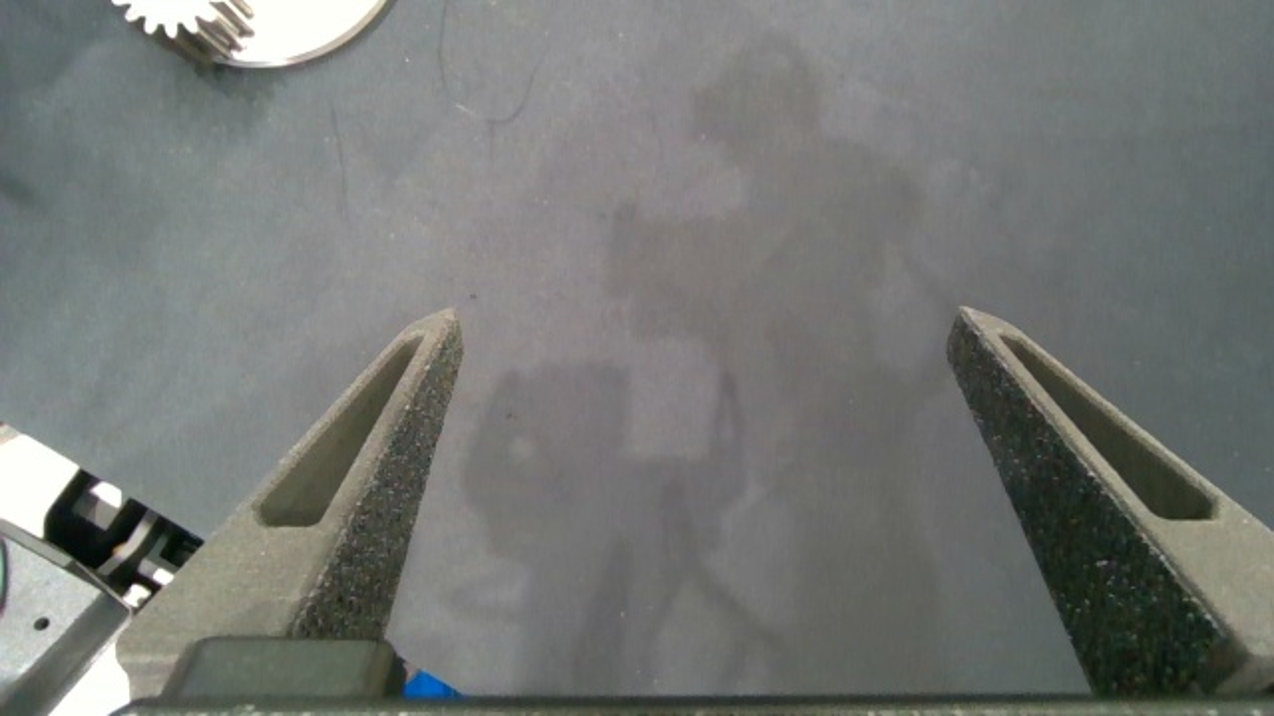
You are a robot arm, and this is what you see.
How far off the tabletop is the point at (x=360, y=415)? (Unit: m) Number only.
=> 0.206
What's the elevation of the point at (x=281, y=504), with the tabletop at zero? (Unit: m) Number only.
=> 0.220
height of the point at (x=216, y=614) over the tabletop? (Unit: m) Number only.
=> 0.236
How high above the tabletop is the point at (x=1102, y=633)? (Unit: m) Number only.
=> 0.229
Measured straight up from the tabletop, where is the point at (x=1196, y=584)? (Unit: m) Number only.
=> 0.244
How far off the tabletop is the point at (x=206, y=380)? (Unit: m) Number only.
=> 0.000
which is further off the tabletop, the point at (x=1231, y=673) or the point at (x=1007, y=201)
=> point at (x=1231, y=673)
